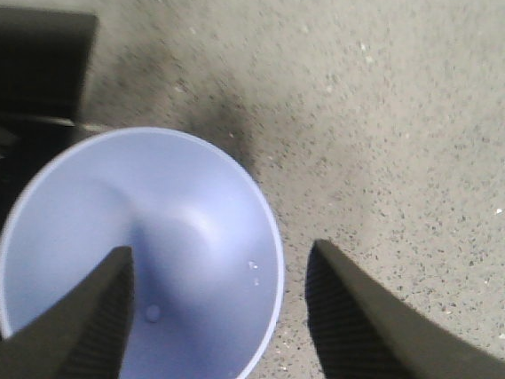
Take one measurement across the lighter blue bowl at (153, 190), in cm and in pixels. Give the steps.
Actual size ≈ 14.7 cm
Edges: (14, 207), (280, 300)
Apparent size = √((280 − 14)² + (300 − 207)²) = 282 px
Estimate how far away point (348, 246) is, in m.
0.286
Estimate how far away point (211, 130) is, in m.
0.314
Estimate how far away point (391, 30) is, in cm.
32.5
